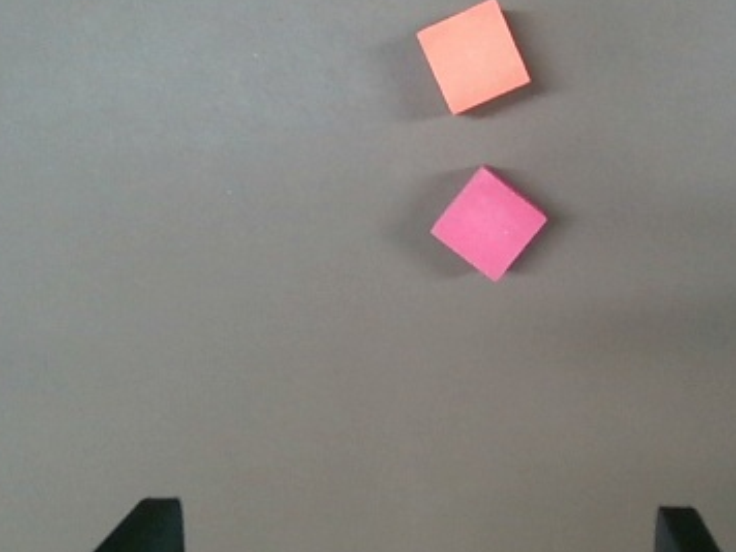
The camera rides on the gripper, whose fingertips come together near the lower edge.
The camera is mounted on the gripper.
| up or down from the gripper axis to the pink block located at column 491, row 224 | up |
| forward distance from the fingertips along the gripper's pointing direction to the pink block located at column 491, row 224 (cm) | 41.1 |
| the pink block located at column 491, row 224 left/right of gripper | right |
